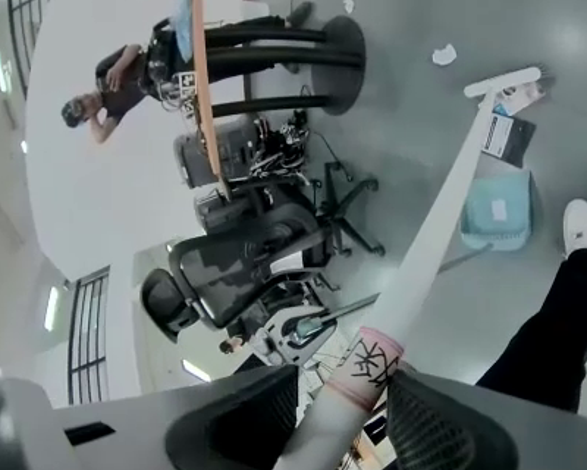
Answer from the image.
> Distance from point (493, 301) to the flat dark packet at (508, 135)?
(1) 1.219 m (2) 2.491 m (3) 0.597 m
3
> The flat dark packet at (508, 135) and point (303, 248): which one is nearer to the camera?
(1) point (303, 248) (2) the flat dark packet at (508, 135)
2
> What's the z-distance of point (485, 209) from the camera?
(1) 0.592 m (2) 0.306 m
1
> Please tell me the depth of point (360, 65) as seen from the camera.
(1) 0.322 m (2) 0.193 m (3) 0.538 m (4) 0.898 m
4
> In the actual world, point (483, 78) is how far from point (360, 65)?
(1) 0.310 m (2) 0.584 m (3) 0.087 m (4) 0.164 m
2
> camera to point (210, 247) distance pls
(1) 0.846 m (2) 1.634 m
1
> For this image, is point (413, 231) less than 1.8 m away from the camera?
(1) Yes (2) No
1
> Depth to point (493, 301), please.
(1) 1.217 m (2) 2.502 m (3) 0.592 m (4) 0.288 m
3
